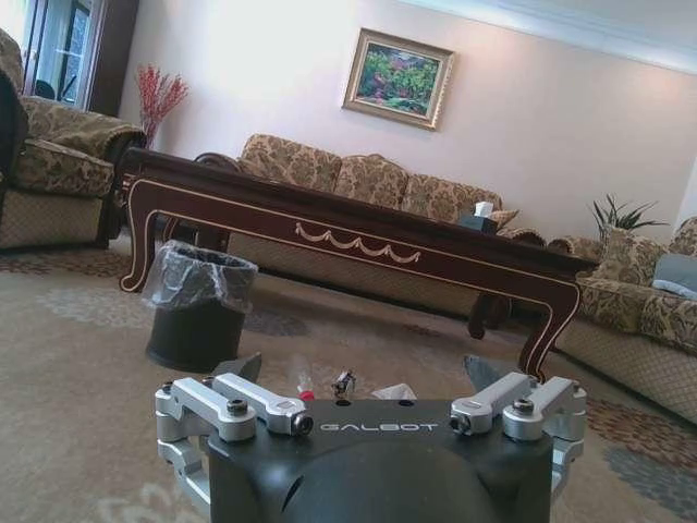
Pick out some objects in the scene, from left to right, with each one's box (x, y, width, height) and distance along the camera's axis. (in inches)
1. brown floral armchair: [0, 29, 145, 221]; 64.0 in
2. floral cushion: [11, 139, 103, 58]; 61.2 in
3. floral cushion: [22, 97, 122, 63]; 78.1 in
4. red decorative branch: [136, 64, 52, 84]; 131.7 in
5. black trash can: [143, 241, 115, 132]; 37.8 in
6. brown floral sofa: [224, 134, 321, 182]; 127.0 in
7. floral cushion: [241, 134, 101, 58]; 125.6 in
8. clear plastic bottle: [289, 353, 26, 48]; 40.6 in
9. small metallic object: [332, 369, 24, 31]; 40.1 in
10. floral cushion: [334, 155, 75, 54]; 127.0 in
11. framed painting: [343, 28, 111, 103]; 135.2 in
12. floral cushion: [401, 174, 101, 49]; 126.0 in
13. tissue box: [457, 214, 41, 20]; 71.3 in
14. brown floral sofa: [550, 217, 147, 206]; 67.3 in
15. floral cushion: [577, 277, 87, 56]; 71.8 in
16. floral cushion: [592, 228, 76, 59]; 86.4 in
17. floral cushion: [640, 292, 57, 63]; 60.5 in
18. floral cushion: [669, 217, 28, 39]; 91.9 in

